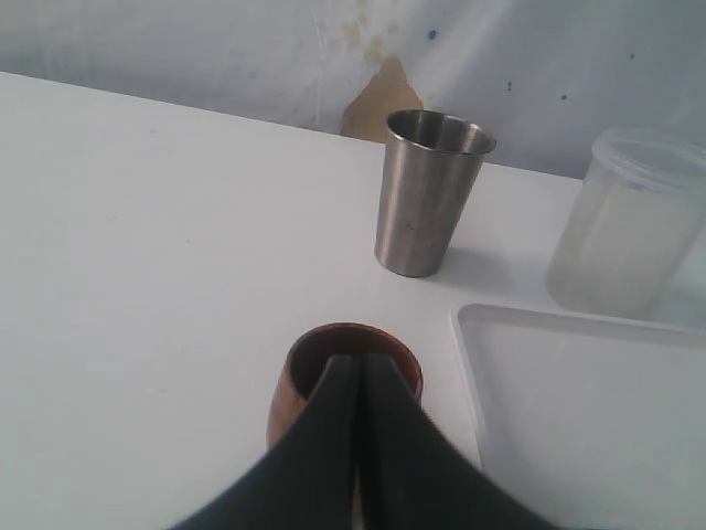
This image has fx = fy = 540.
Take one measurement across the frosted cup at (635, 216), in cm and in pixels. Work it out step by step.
True span ≈ 16.0 cm
Endpoints: (601, 312), (665, 136)
Span in pixels = sqrt((665 - 601)^2 + (312 - 136)^2) = 187 px
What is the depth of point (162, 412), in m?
0.316
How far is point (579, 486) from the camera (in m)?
0.316
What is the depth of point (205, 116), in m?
0.731
